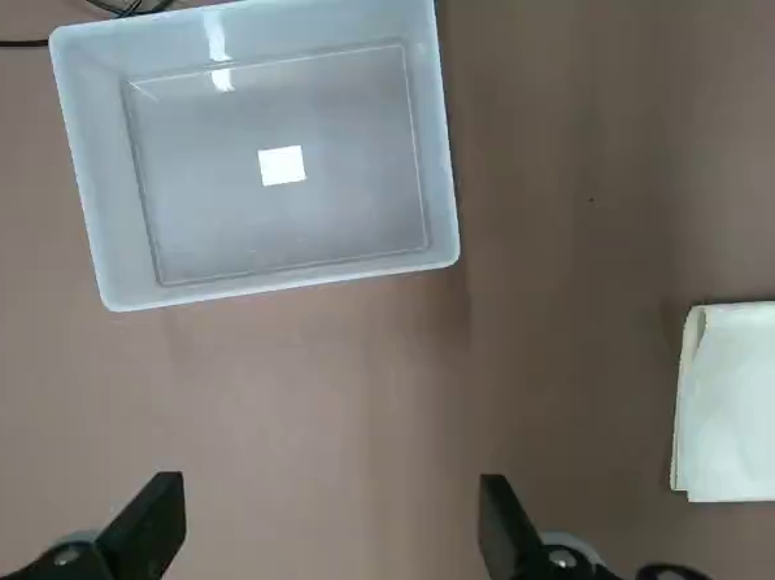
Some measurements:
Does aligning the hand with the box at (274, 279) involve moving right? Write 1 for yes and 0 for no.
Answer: 0
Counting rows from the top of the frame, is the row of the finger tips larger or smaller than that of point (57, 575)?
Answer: smaller
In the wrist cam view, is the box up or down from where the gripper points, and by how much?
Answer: 4.6 cm up
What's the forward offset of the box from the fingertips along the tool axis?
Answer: 33.2 cm
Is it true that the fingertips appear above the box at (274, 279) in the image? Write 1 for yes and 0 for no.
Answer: 0
